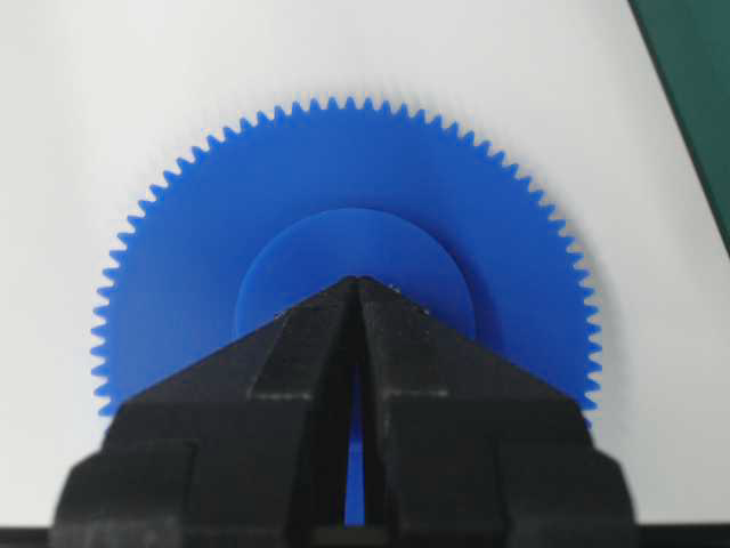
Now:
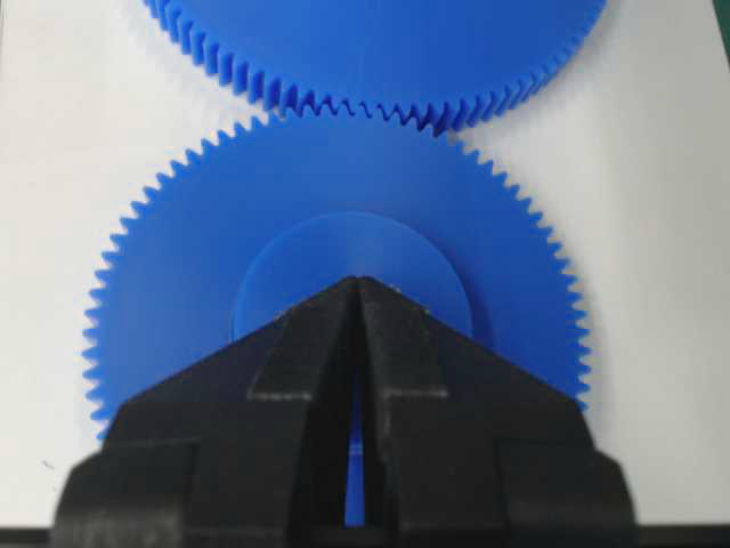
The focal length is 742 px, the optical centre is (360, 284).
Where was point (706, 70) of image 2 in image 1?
out of view
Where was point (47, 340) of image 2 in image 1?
out of view
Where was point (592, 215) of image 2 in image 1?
out of view
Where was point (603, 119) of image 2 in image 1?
out of view
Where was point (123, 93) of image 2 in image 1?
out of view
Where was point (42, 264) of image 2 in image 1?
out of view
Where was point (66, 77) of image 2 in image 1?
out of view
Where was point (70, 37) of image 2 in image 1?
out of view
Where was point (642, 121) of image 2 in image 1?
out of view
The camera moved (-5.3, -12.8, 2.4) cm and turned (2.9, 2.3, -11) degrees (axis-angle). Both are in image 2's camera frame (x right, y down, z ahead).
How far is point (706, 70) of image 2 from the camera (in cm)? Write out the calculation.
In image 1: out of view, so can't triangulate
Depth: about 21.9 cm
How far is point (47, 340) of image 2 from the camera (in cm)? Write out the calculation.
In image 1: out of view, so can't triangulate
Depth: about 19.0 cm
